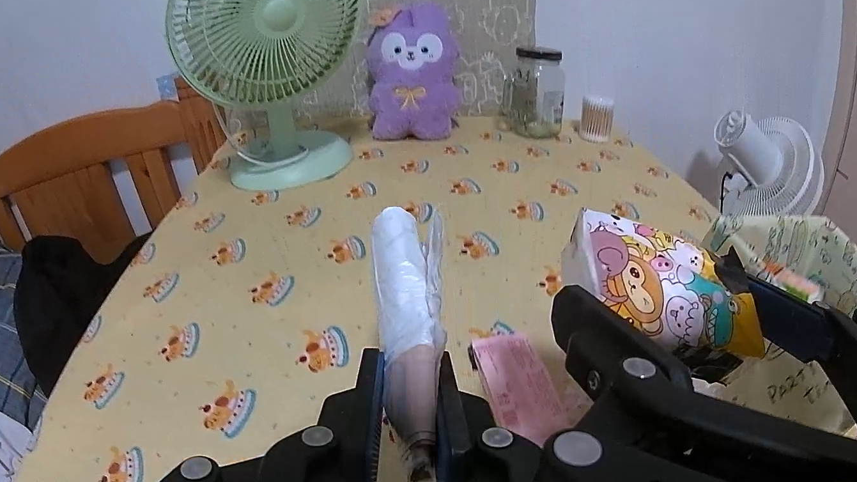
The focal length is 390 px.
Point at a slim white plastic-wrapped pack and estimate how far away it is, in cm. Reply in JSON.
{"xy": [405, 266], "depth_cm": 13.0}
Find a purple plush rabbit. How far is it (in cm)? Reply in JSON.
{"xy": [413, 52], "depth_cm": 52.1}
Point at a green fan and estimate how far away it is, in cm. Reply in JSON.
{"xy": [263, 4], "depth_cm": 30.5}
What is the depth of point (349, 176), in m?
0.482
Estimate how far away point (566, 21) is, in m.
0.562
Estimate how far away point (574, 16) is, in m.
0.555
